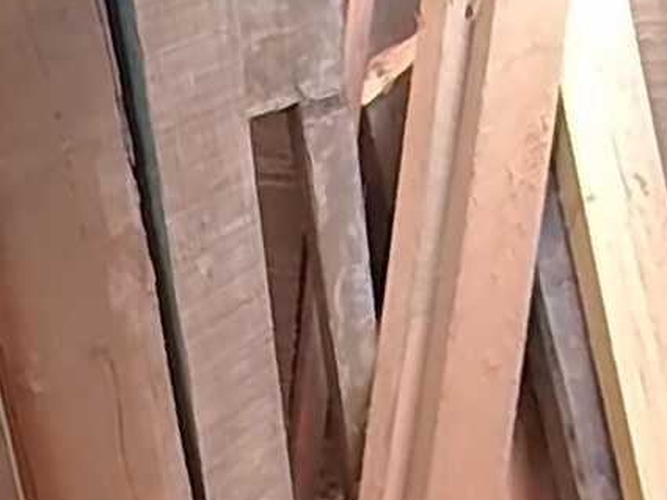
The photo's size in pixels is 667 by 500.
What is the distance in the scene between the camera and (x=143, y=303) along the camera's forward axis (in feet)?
2.80

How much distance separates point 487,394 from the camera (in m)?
1.18

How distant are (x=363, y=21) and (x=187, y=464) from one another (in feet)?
1.56

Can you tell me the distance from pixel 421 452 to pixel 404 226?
231 millimetres

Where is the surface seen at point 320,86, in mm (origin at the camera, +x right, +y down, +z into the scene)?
(-11, -144, 1002)

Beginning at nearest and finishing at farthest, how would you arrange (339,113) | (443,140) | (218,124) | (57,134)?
1. (57,134)
2. (218,124)
3. (339,113)
4. (443,140)

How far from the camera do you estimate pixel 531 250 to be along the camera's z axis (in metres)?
1.19

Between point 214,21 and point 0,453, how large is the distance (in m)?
0.36

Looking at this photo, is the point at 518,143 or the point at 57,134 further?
the point at 518,143

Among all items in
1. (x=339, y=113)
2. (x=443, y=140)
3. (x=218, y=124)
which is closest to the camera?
(x=218, y=124)

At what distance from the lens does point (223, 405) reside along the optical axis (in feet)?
3.09

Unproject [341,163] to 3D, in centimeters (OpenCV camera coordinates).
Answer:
(0.7, -8.0, 104.7)

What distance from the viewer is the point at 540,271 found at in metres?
1.26

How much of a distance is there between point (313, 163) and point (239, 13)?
0.19 m

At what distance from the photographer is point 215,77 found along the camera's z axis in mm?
869

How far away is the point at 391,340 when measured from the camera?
1.16 m

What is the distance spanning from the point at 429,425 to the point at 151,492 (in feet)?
1.19

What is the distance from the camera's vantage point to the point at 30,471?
846 millimetres

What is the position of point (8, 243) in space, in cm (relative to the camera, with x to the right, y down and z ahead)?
(-23.3, -0.4, 79.4)

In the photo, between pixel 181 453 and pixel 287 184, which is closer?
pixel 181 453

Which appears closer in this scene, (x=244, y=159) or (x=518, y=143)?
(x=244, y=159)

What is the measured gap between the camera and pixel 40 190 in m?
0.79

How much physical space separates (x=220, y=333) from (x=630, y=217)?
1.774ft
